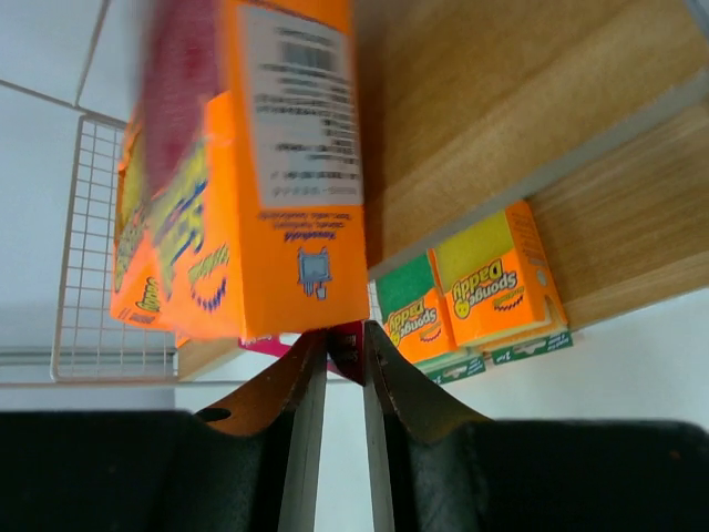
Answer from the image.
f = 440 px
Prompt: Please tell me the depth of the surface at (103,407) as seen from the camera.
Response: 939 mm.

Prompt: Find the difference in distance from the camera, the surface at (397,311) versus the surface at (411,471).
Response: 340 mm.

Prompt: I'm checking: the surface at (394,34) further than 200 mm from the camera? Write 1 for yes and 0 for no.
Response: 0

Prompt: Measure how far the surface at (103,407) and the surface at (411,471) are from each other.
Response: 1084 mm.

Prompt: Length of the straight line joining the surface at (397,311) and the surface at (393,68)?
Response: 269 mm.

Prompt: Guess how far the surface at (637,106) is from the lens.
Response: 83 mm.

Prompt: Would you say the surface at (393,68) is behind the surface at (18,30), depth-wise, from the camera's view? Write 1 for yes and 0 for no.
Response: 0

